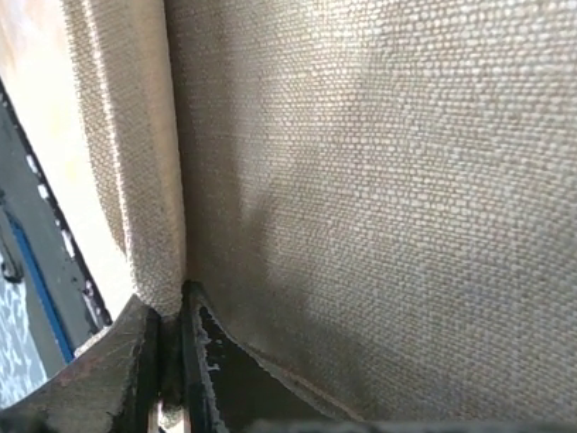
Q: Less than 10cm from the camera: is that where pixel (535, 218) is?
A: Yes.
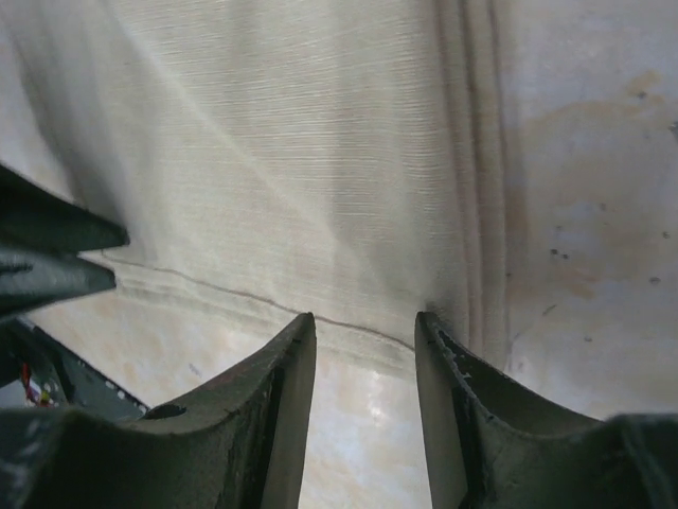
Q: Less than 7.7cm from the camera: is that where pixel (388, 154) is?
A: No.
